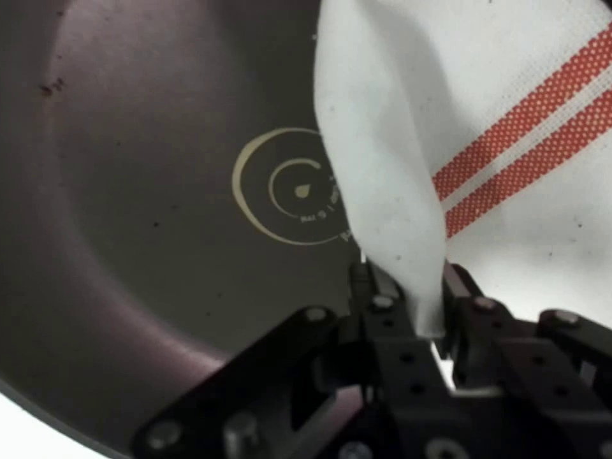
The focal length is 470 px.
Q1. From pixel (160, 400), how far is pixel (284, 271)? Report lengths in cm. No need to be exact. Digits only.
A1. 10

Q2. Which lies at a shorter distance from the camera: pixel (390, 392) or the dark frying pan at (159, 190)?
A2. pixel (390, 392)

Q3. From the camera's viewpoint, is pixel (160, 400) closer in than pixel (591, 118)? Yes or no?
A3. No.

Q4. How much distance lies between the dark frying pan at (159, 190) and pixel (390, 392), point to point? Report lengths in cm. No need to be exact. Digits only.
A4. 16

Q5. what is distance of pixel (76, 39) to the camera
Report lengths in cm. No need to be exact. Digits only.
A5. 18

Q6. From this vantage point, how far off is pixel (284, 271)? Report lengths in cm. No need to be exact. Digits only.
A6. 24

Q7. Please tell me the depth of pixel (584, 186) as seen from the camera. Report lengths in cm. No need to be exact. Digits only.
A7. 16

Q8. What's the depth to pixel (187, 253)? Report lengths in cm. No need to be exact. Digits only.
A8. 23

